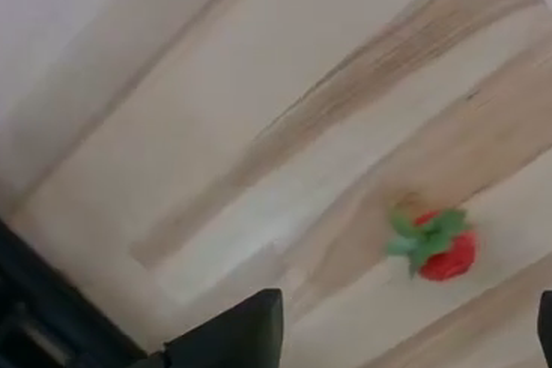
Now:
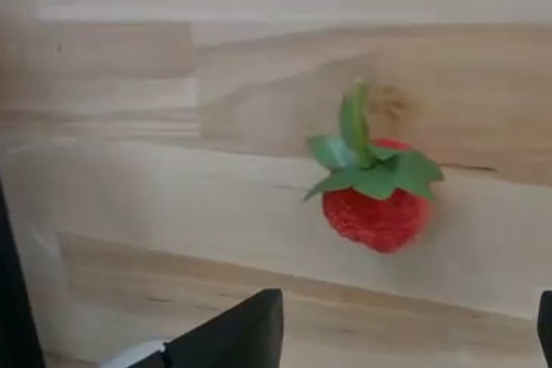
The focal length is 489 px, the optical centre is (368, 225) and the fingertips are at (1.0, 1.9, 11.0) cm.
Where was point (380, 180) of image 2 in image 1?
[439, 240]
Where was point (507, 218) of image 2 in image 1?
[515, 203]
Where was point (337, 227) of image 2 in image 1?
[437, 279]
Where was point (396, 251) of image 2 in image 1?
[474, 265]
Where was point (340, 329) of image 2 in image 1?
[479, 331]
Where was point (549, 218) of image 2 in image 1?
[535, 185]
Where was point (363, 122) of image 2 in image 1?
[404, 217]
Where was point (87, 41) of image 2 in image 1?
[221, 292]
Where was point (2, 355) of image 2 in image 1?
out of view
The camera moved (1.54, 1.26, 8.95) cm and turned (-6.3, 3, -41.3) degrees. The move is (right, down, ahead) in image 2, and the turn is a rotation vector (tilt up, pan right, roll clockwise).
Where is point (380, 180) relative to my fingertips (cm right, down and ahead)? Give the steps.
Match in image 1: (439, 240)
Lens distortion: small
Without the rotation = (439, 240) rotated by (6.3, -3, 41.3) degrees = (406, 225)
Parallax in y = 225 − 180 = 45 px
Pixels from centre = 225 − 225 = 0 px
Depth = (focal length × move down − pixels from centre × move ahead) / parallax = (489 × 1.26 − 0 × 8.95) / 45 = (616.14 − 0) / 45 = 616.14 / 45 = 13.7 cm
Right of the camera = (x − centre x) × depth / focal length = (380 − 368) × 13.7 / 489 = 0.3 cm
Down from the camera = (y − centre y) × depth / focal length = (180 − 225) × 13.7 / 489 = -1.3 cm
Offset = (right, down, depth) − fingertips = (0.3, -1.3, 13.7) − (1.0, 1.9, 11.0) = (-0.7, -3.2, 2.7) cm
Would closing now pinch that exact spot? no
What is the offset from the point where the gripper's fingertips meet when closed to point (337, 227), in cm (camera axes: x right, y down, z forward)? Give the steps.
Match in image 1: (437, 279)
Lens distortion: small
Without the rotation = (437, 279) rotated by (6.3, -3, 41.3) degrees = (379, 252)
Parallax in x = 379 − 337 = 42 px
Pixels from centre = 379 − 368 = 11 px
Depth = (focal length × move right − pixels from centre × move ahead) / parallax = (489 × 1.54 − 11 × 8.95) / 42 = (753.06 − 98.45) / 42 = 654.61 / 42 = 15.6 cm
Right of the camera = (x − centre x) × depth / focal length = (337 − 368) × 15.6 / 489 = -1.0 cm
Down from the camera = (y − centre y) × depth / focal length = (227 − 225) × 15.6 / 489 = 0.1 cm
Offset = (right, down, depth) − fingertips = (-1.0, 0.1, 15.6) − (1.0, 1.9, 11.0) = (-2.0, -1.8, 4.6) cm
Would closing now pinch that exact spot? no
